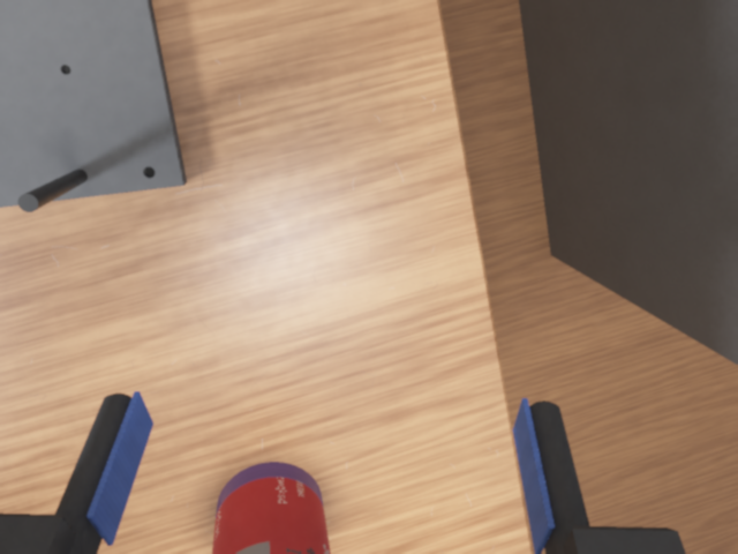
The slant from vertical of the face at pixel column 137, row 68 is 90°.
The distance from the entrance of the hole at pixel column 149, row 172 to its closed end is 0.006 m.
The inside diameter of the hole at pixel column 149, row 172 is 0.006 m.
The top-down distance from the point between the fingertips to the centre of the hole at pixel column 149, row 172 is 0.071 m.
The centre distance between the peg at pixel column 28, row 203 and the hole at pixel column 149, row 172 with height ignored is 0.031 m.
